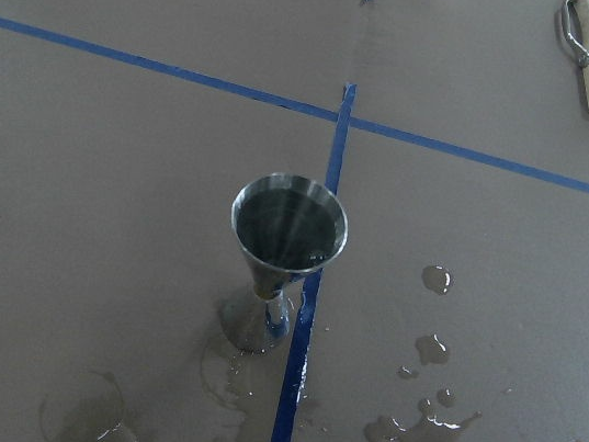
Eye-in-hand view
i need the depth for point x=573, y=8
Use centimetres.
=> 53.9
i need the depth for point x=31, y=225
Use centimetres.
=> 30.6
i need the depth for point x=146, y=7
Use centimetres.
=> 42.7
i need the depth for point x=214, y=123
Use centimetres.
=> 37.6
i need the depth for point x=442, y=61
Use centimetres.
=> 46.3
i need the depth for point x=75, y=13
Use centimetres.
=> 40.8
